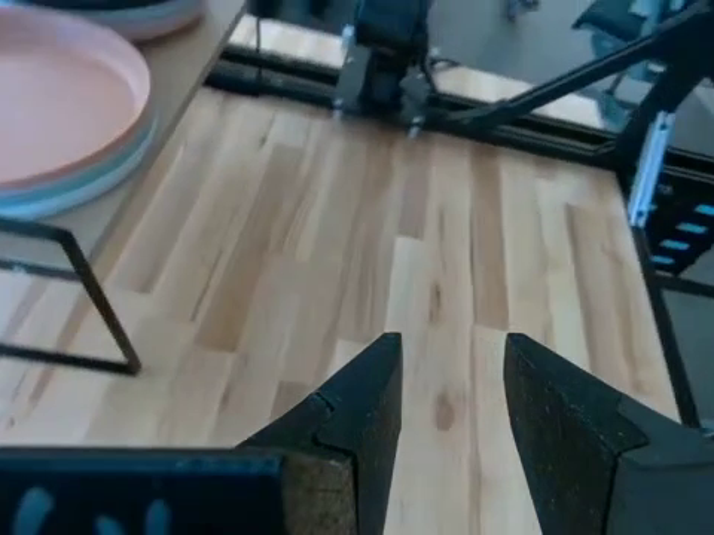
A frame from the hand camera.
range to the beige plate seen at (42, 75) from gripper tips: 41.4 cm
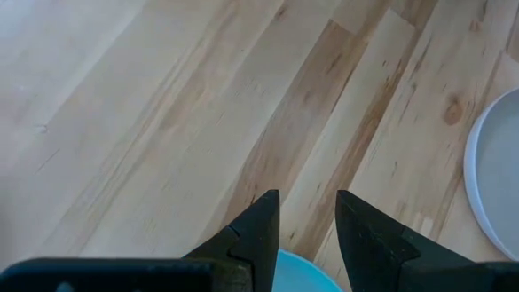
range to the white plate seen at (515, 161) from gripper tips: 29.2 cm
